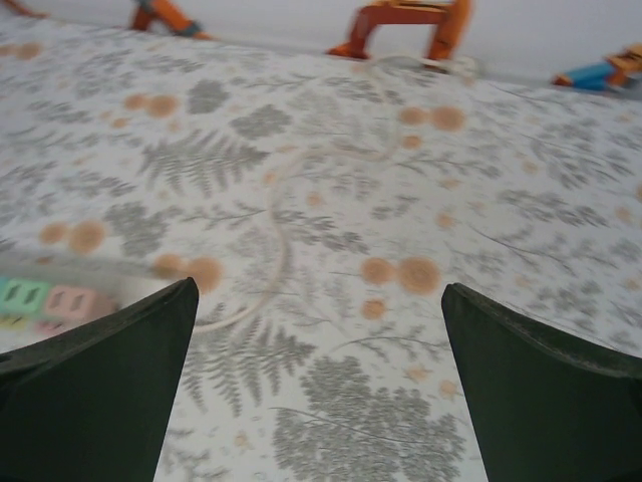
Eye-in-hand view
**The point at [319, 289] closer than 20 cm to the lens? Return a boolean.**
false

